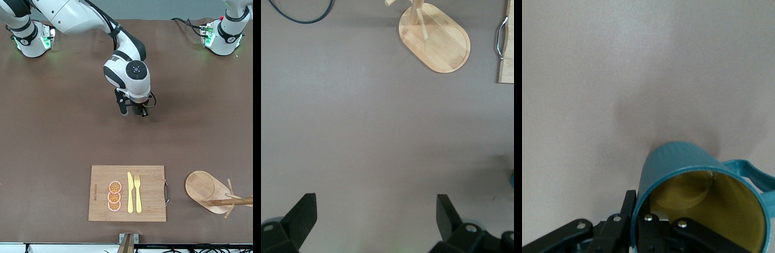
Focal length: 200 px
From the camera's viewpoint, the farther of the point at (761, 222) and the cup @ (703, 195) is the cup @ (703, 195).
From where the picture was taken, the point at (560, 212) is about 0.224 m away.
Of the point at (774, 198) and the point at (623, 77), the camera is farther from the point at (623, 77).
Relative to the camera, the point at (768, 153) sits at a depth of 0.213 m.
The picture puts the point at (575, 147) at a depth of 0.209 m.
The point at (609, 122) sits 0.204 m from the camera.
